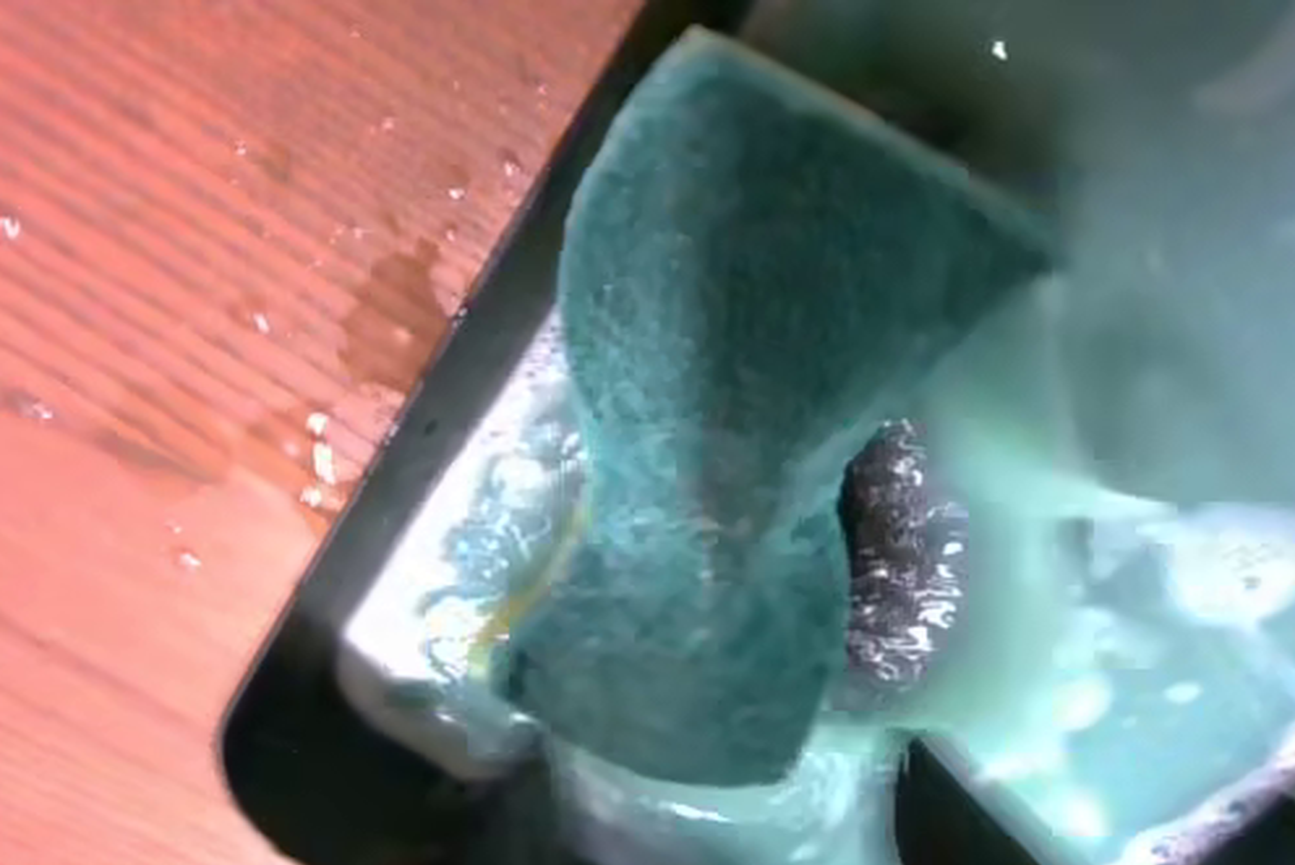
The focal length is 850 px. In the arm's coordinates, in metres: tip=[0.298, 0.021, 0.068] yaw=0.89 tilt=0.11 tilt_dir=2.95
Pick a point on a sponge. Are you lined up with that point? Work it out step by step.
Sponge: pixel (789, 252)
Spot straight below the gripper: (733, 586)
Error right in the picture: about 0.008 m
Error up in the picture: about 0.053 m
Picture right, in the arm's axes = (cos(yaw), sin(yaw)) = (cos(0.89), sin(0.89)) = (0.629, 0.777)
Picture up, in the arm's axes = (-sin(yaw), cos(yaw)) = (-0.777, 0.629)
Move = error right * picture right + error up * picture up = 0.008 * (0.629, 0.777) + 0.053 * (-0.777, 0.629) = (-0.036, 0.040) m
New position = tip + move = (0.298, 0.021) + (-0.036, 0.040) = (0.262, 0.061) m
Length of the move = sqrt((-0.036)^2 + 0.040^2) = 0.054 m
Lined up (within 0.02 m)? 0.054 >= 0.02, so no
